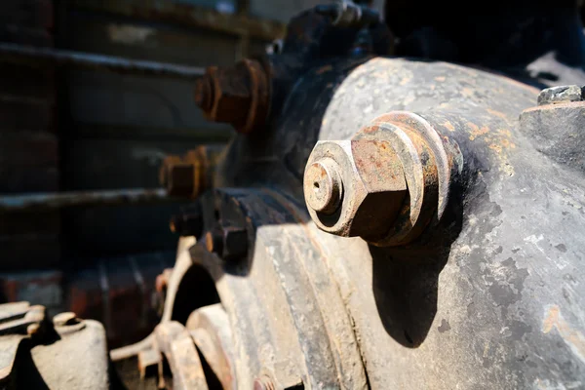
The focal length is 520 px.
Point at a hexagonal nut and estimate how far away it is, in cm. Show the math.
Location: (358, 186)
Endpoints: (343, 140), (373, 239)
Size in pixels = √((373 − 343)² + (239 − 140)²) = 103 px
True size ≈ 4.8 cm
Distance = focal length × true size / size in pixels = 520 × 4.8 / 103 = 24.2 cm
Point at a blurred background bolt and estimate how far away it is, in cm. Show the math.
Location: (235, 95)
Endpoints: (195, 88), (269, 100)
Size in pixels = √((269 − 195)² + (100 − 88)²) = 75 px
True size ≈ 5.8 cm
Distance = focal length × true size / size in pixels = 520 × 5.8 / 75 = 40.2 cm
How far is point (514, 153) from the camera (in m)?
0.25
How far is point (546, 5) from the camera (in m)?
0.44
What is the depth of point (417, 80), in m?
0.33
